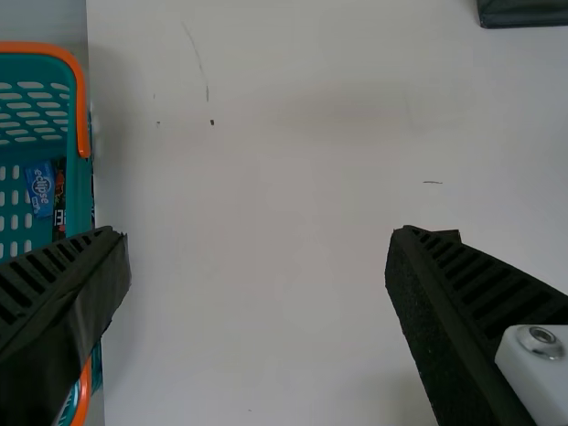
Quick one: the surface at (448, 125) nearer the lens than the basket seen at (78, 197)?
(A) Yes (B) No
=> B
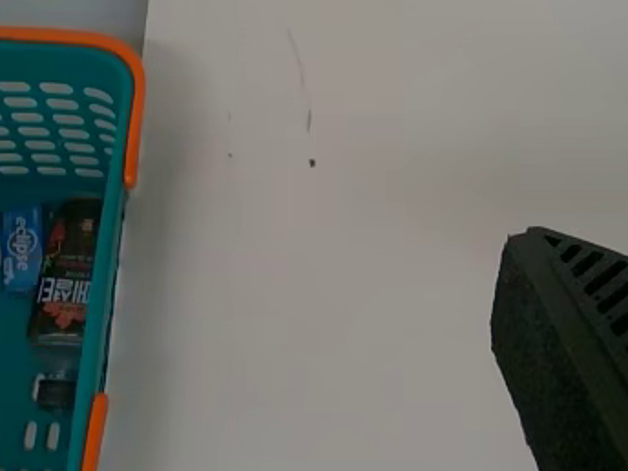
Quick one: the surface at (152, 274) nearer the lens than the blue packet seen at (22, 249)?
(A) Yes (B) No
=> A
